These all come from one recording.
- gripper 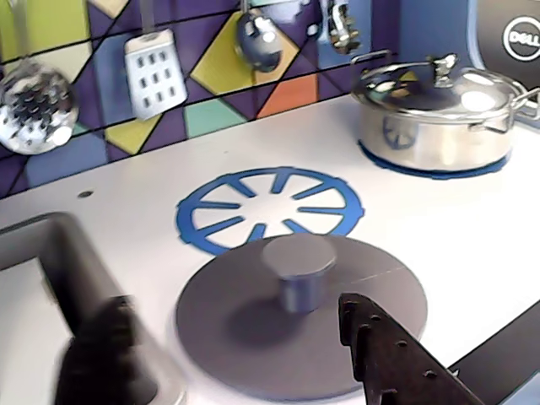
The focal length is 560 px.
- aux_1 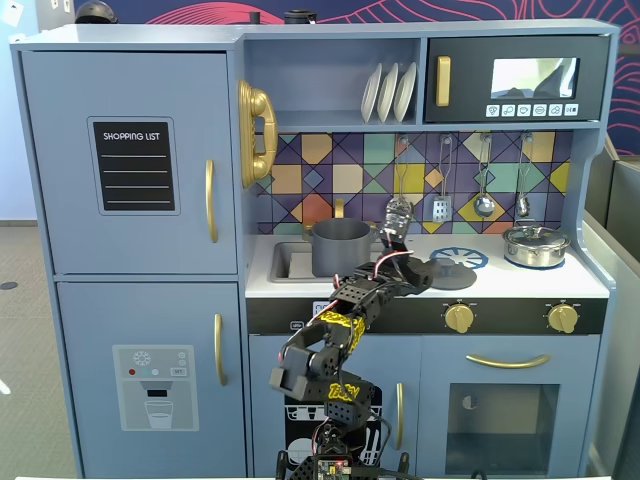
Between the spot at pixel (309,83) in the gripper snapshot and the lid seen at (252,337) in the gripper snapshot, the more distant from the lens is the spot at pixel (309,83) in the gripper snapshot.
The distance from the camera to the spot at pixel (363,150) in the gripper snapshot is 35.2 cm.
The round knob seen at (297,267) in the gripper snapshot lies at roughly 19.5 cm from the camera.
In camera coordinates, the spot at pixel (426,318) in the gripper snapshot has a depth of 20.5 cm.
